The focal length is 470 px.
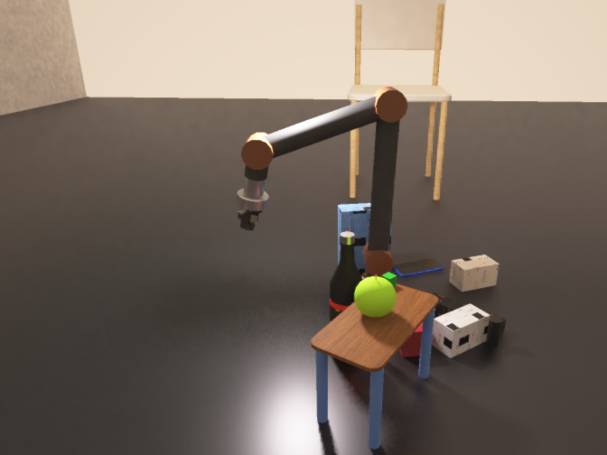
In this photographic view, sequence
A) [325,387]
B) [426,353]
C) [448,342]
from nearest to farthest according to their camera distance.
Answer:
[325,387]
[426,353]
[448,342]

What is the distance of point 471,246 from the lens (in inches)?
64.15

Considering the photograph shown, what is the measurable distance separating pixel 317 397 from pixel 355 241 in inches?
24.05

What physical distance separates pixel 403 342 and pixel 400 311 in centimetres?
10.0

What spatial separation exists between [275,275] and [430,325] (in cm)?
62.1

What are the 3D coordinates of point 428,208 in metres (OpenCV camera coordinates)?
(0.538, -0.079, 1.996)

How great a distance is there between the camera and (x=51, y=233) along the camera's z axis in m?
1.84

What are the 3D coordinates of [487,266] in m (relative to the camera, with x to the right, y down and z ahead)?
(0.533, 0.113, 1.338)

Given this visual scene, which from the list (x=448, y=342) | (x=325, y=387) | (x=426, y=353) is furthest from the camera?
(x=448, y=342)

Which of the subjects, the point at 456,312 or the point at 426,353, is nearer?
the point at 426,353

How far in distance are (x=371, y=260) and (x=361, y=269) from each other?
0.533 ft

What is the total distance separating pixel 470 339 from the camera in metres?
1.09

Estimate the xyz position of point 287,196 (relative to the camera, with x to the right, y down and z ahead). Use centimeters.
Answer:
(-6.8, -14.4, 219.5)

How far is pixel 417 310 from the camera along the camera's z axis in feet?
3.02

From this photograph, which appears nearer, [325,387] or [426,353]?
[325,387]

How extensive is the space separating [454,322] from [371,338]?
0.33 m

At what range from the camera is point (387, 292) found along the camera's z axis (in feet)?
2.85

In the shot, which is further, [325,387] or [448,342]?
[448,342]

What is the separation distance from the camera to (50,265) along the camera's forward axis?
5.198 feet

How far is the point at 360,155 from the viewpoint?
9.525 ft

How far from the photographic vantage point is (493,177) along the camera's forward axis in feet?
7.93

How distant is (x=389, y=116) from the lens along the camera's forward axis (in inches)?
45.34

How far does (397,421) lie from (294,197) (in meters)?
1.39
